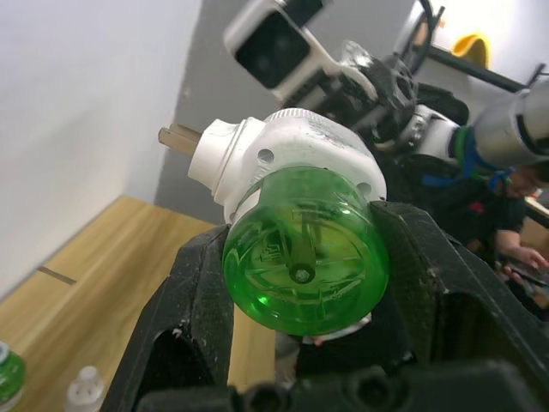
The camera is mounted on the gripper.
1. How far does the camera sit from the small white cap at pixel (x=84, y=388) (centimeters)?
The camera is 25.6 cm from the small white cap at pixel (x=84, y=388).
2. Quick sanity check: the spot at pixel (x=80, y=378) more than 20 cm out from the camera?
yes
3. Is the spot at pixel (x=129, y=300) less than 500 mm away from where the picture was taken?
yes
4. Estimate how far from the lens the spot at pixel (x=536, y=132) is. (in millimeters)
The depth is 264 mm.
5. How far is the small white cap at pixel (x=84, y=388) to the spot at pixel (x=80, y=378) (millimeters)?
Looks like 10 mm.
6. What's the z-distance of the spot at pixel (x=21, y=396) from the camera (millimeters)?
Roughly 250 mm.
